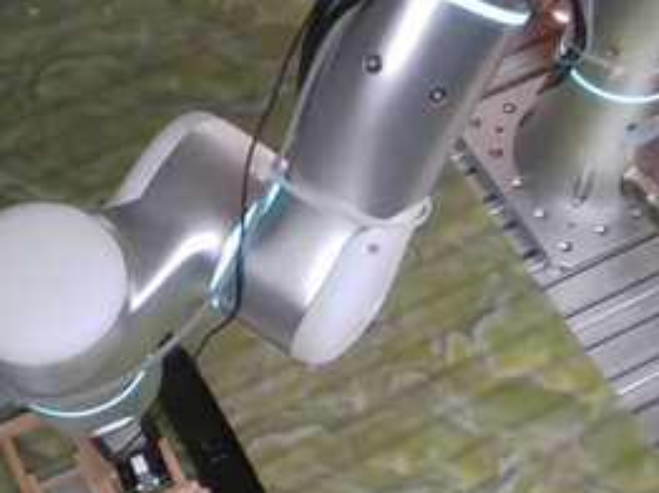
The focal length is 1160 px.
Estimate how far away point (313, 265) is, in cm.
65.9
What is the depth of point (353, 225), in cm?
64.6
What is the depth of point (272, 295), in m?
0.67
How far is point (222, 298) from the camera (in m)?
0.69
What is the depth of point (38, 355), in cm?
61.4
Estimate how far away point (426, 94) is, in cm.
60.5
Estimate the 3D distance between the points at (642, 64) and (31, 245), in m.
0.65
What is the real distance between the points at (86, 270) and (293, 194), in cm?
12.5
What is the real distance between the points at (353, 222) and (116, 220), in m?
0.13
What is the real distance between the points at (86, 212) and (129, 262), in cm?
3.9
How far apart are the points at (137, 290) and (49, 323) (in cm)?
6.2
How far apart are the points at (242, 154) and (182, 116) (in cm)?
4.4
